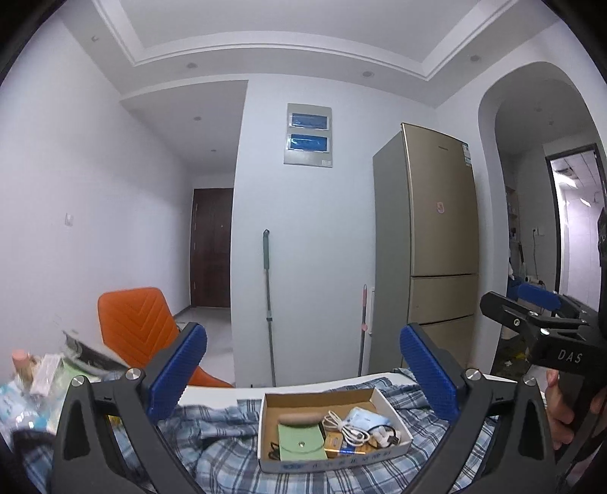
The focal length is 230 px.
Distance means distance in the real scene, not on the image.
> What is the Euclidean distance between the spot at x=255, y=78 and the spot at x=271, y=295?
1.66 metres.
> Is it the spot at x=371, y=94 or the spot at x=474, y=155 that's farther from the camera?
The spot at x=371, y=94.
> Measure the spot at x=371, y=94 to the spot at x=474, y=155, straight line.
0.97 metres.
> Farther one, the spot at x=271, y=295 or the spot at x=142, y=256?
The spot at x=142, y=256.
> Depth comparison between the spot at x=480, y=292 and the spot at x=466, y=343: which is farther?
The spot at x=480, y=292.
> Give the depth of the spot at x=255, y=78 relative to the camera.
1.41 metres.
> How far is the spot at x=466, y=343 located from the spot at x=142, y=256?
3.14 metres.
